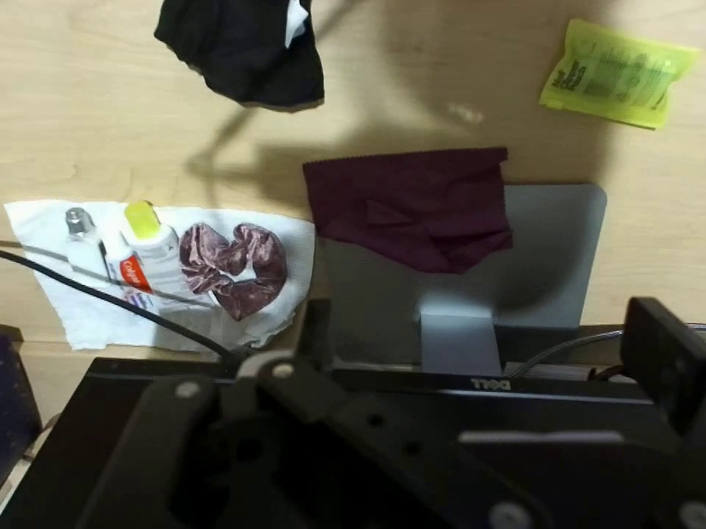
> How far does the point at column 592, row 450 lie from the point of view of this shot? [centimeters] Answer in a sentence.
From where the picture was taken, the point at column 592, row 450 is about 9.3 centimeters away.
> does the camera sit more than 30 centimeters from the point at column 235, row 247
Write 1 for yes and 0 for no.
1
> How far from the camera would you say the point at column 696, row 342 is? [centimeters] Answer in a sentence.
The camera sees the point at column 696, row 342 at a depth of 12.6 centimeters.
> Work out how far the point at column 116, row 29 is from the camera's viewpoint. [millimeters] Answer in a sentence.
Seen from the camera, the point at column 116, row 29 lies at a depth of 407 millimeters.
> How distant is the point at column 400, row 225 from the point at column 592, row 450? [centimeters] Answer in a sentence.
The actual distance between the point at column 592, row 450 and the point at column 400, row 225 is close to 37.8 centimeters.
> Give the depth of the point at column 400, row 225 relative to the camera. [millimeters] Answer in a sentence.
From where the picture was taken, the point at column 400, row 225 is about 465 millimeters away.
